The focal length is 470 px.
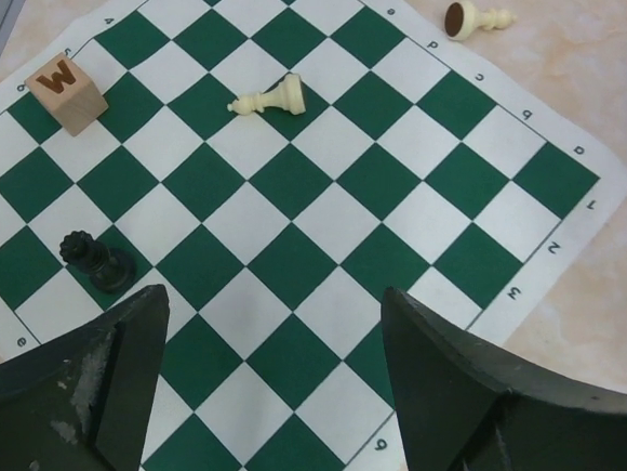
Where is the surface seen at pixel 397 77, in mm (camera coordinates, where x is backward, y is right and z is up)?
(-307, 53, 102)

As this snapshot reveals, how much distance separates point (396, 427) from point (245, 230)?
0.131 m

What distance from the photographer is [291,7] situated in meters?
0.320

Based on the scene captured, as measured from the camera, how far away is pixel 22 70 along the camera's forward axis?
0.963 ft

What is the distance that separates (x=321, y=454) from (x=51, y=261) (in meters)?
0.184

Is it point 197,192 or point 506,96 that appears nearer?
point 197,192

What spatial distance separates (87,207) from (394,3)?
0.243m

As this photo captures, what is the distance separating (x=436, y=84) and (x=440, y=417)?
256 millimetres

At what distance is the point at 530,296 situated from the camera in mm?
269

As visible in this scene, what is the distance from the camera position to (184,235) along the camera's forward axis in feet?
0.872

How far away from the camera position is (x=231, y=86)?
0.978ft

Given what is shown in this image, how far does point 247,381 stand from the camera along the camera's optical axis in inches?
9.62

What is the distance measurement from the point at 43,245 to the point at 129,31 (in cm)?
15.5

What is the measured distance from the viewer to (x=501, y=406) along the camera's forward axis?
7.6 cm

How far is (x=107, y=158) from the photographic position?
0.278 meters

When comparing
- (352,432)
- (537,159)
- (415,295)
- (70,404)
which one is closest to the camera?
(70,404)

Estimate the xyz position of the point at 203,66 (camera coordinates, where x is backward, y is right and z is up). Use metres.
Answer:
(-0.302, -0.072, 0.111)

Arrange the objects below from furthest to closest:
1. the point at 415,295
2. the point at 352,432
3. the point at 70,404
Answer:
1. the point at 415,295
2. the point at 352,432
3. the point at 70,404

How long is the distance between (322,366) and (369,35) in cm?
21.6

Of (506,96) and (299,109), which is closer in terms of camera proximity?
(299,109)

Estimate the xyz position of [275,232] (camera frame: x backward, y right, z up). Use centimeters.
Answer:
(-27.0, -2.3, 0.2)

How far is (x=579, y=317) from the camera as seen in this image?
268 millimetres
